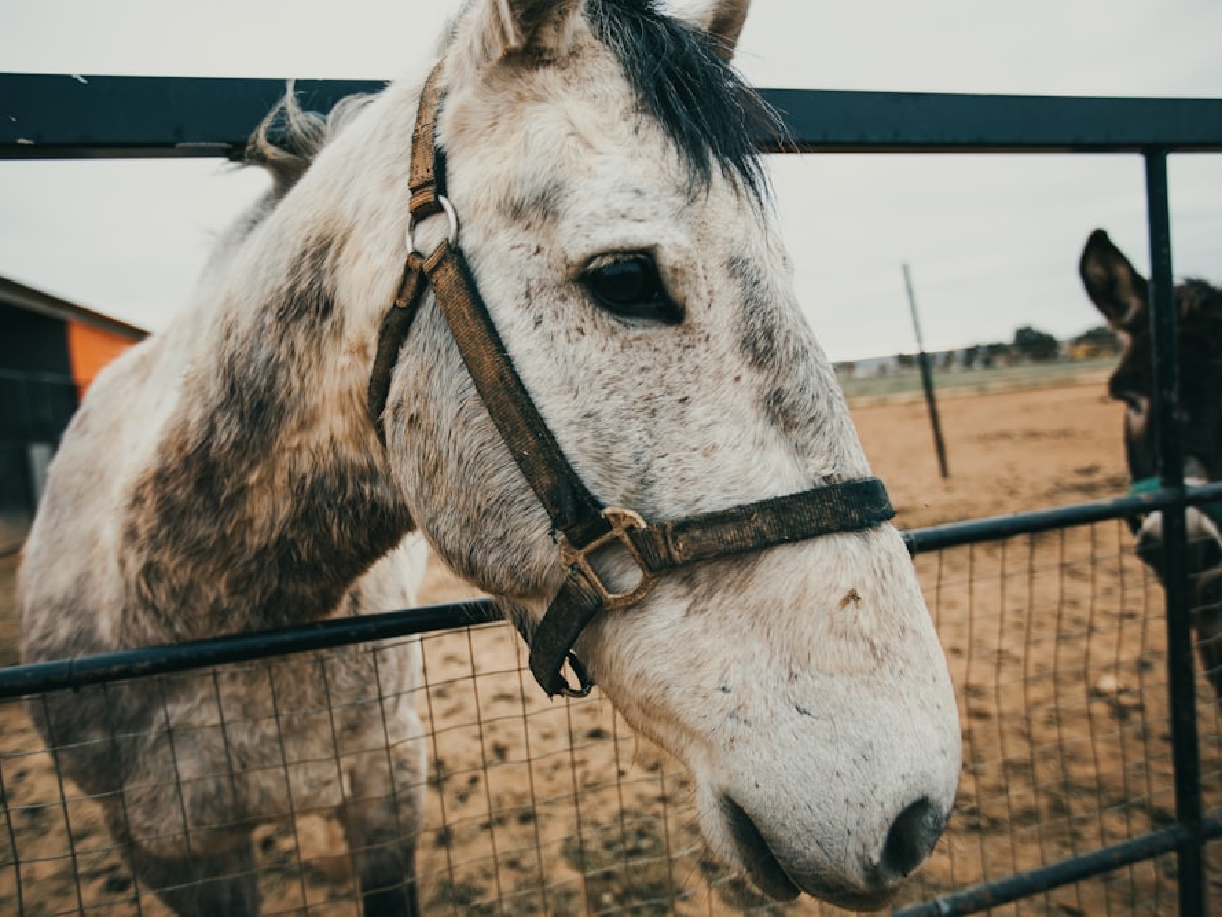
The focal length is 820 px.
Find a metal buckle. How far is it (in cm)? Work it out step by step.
Position in the image: (612, 535)
Opposite edges: (602, 510), (623, 608)
Size in the image = sqrt((623 - 602)**2 + (608 - 510)**2) = 100 px
Actual size ~ 5.5 cm
Distance = focal length * actual size / size in the image = 820 * 5.5 / 100 = 45.1 cm
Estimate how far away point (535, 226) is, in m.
0.479
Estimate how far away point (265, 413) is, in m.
0.592
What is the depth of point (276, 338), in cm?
58.5
